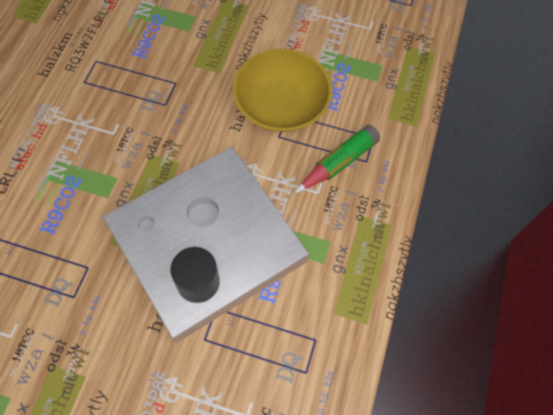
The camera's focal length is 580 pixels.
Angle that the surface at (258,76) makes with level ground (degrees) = 43
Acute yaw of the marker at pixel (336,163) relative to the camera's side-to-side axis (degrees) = 40
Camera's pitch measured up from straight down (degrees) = 25
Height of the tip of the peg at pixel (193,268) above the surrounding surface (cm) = 3
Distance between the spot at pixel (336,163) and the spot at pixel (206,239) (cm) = 12
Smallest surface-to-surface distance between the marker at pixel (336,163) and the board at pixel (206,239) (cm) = 2
